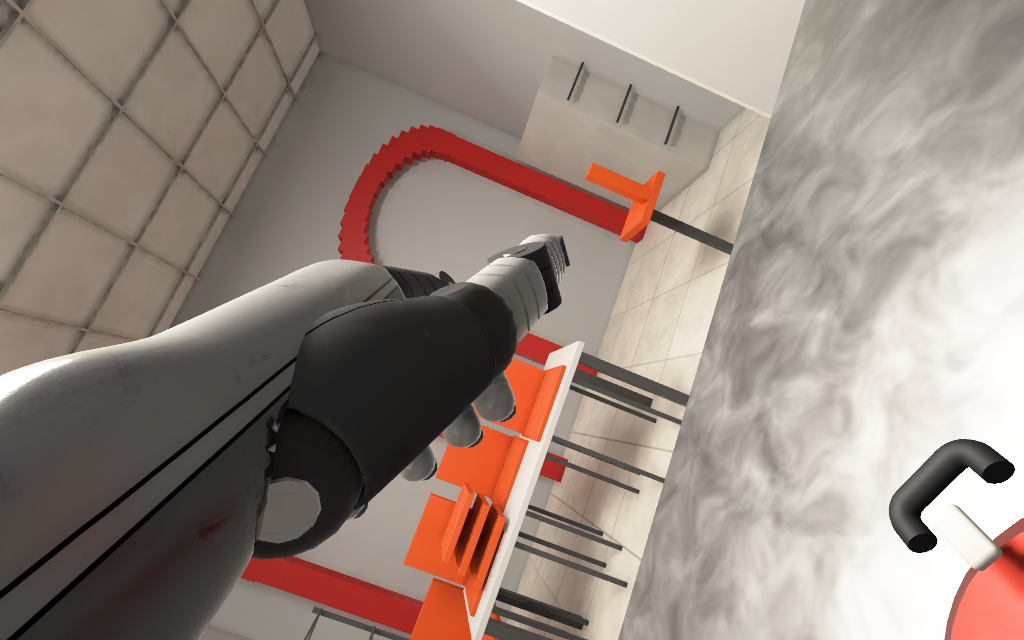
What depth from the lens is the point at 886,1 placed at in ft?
1.616

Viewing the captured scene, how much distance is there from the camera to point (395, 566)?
143.93 inches

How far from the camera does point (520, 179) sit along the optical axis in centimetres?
413.5

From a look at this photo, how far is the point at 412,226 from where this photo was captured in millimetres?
4099

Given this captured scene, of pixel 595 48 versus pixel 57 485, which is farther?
pixel 595 48

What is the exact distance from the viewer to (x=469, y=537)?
2.193 metres

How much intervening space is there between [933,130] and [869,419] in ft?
0.730

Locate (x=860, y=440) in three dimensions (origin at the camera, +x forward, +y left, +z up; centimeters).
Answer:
(32.3, -22.5, -7.8)

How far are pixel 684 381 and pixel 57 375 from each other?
8.577 ft

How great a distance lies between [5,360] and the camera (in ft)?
7.994

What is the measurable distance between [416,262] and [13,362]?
7.919 ft

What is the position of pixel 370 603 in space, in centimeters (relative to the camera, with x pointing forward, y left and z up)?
(343.7, 97.3, -194.9)

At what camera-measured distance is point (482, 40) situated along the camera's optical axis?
3421mm

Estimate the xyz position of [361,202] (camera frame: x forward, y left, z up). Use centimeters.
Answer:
(389.2, 117.2, 91.5)

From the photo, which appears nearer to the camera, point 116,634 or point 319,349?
point 116,634

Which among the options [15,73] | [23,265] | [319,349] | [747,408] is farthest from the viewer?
[23,265]

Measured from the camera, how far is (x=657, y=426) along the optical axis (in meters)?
2.589

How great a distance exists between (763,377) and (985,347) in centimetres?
18.3

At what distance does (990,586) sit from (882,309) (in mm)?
203

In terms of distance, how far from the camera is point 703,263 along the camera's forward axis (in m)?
2.836

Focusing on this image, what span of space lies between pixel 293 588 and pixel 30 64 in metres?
3.187

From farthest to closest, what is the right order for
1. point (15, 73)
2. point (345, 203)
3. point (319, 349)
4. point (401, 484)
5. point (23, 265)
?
1. point (345, 203)
2. point (401, 484)
3. point (23, 265)
4. point (15, 73)
5. point (319, 349)

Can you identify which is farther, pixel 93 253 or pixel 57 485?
pixel 93 253
